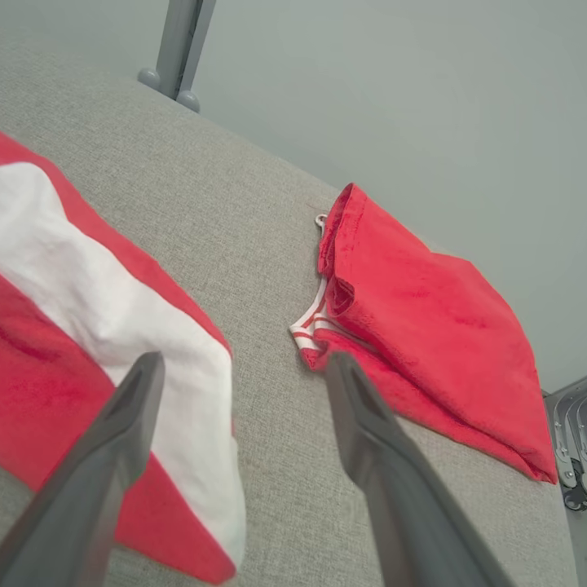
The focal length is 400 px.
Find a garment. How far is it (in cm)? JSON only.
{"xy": [409, 311], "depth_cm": 29.7}
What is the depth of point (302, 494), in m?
0.20
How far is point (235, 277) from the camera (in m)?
0.27
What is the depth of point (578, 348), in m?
0.80
